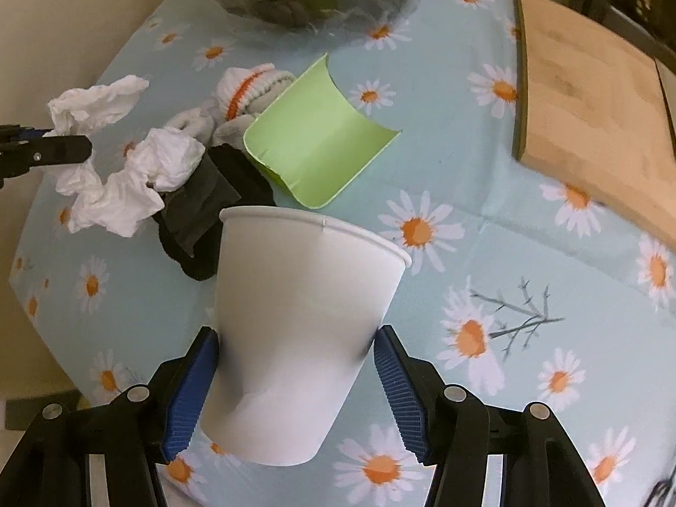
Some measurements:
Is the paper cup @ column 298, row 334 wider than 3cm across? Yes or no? Yes.
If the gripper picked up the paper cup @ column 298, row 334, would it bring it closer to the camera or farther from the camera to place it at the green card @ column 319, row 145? Farther.
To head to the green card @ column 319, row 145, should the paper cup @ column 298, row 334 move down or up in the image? Up.
